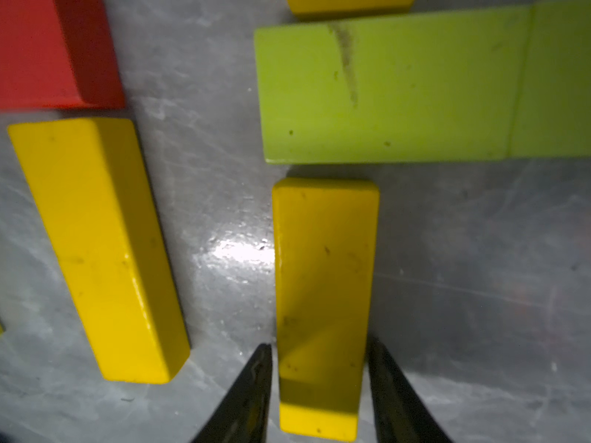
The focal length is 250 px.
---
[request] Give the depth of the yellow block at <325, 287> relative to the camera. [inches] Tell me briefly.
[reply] Depth: 3 inches.
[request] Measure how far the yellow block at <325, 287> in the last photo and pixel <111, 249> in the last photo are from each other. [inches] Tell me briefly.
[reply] ~3 inches
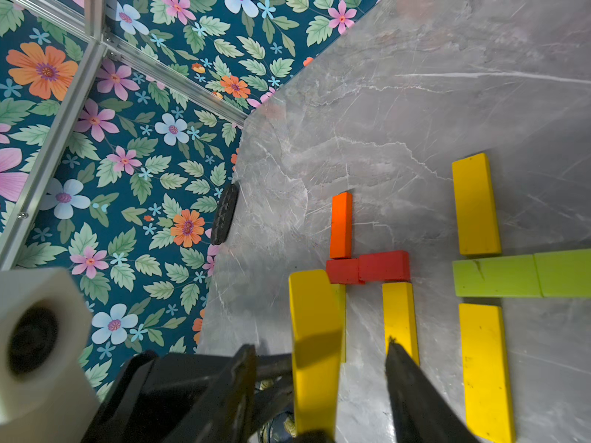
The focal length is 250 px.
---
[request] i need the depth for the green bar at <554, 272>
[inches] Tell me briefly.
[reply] Looks like 7 inches.
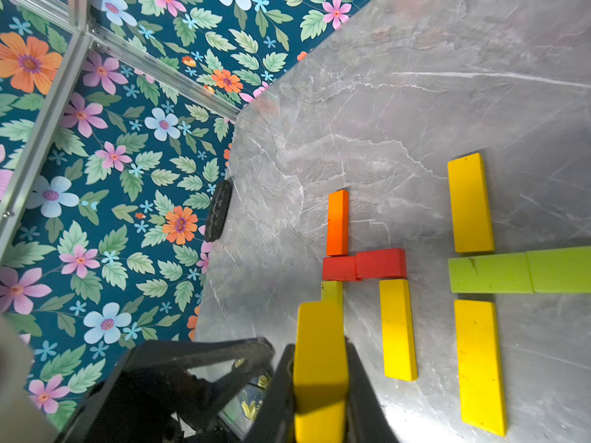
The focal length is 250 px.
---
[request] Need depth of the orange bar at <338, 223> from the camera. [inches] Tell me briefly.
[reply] About 14 inches from the camera.
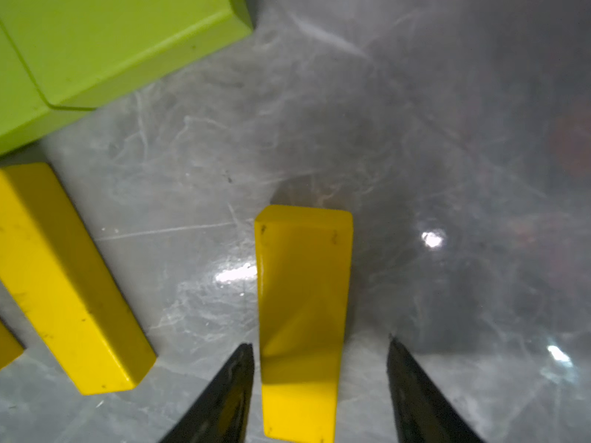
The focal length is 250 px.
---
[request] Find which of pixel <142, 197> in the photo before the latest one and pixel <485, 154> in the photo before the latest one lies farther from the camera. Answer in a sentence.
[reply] That would be pixel <142, 197> in the photo before the latest one.
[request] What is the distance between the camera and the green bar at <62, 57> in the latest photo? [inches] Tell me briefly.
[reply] 3 inches from the camera.
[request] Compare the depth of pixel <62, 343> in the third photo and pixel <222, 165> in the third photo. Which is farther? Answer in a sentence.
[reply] Pixel <222, 165> in the third photo is the more distant one.
